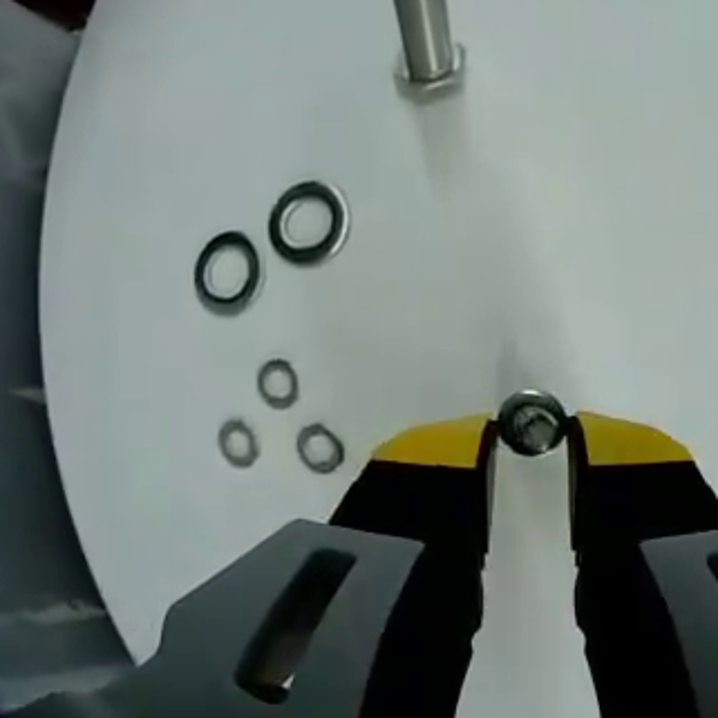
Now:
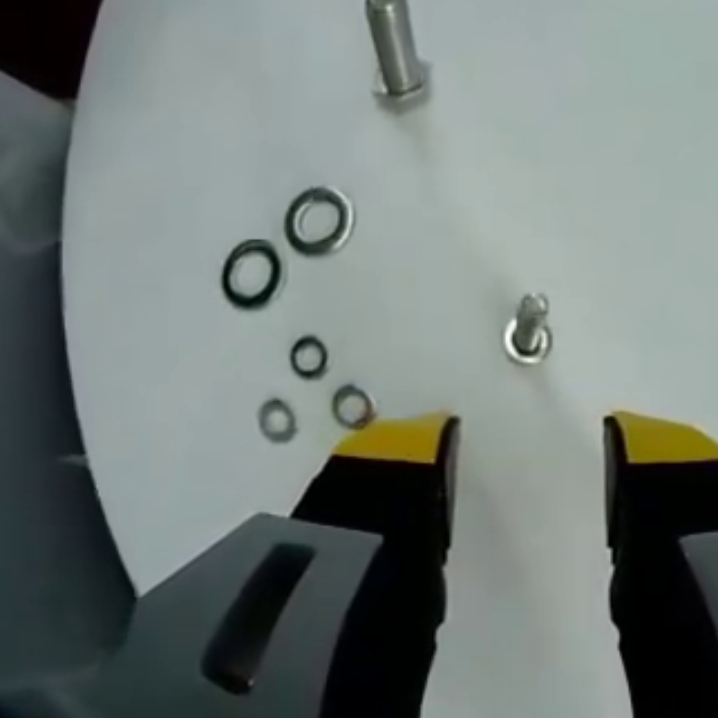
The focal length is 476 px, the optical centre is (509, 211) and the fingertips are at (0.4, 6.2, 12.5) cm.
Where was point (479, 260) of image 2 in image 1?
[486, 285]
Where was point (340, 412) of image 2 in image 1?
[304, 450]
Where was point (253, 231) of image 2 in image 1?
[234, 223]
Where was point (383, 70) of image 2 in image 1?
[407, 51]
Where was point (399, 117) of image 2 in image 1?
[420, 108]
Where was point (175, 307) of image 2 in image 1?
[145, 295]
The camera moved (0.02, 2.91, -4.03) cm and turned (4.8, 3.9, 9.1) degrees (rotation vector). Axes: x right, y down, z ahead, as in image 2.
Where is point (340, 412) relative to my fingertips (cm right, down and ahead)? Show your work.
Match in image 1: (304, 450)
Lens distortion: too large to triangulate
Depth ≈ 17.7 cm
Right of the camera ≈ -7.1 cm
Down from the camera ≈ 8.4 cm
Offset = (right, down, depth) − fingertips = (-7.1, 8.4, 17.7) − (0.4, 6.2, 12.5) = (-7.5, 2.2, 5.2) cm
Between the fingers? no
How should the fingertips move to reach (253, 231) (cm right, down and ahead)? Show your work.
Match in image 1: (234, 223)
Lens distortion: large, but it mostly cancels out here
Corrected for the turn = (234, 223) rotated by (-4.8, -3.9, -9.1) degrees = (195, 313)
Parallax in y = 313 − 231 = 82 px
Pixels from centre = 313 − 211 = 102 px
Depth = (focal length × move down − pixels from centre × move ahead) / parallax = (476 × 2.91 − 102 × (-4.03)) / 82 = (1385.16 − (-411.06)) / 82 = 1796.22 / 82 = 21.9 cm
Right of the camera ≈ -13.1 cm
Down from the camera ≈ 1.0 cm
Offset = (right, down, depth) − fingertips = (-13.1, 1.0, 21.9) − (0.4, 6.2, 12.5) = (-13.5, -5.2, 9.4) cm
Between the fingers? no
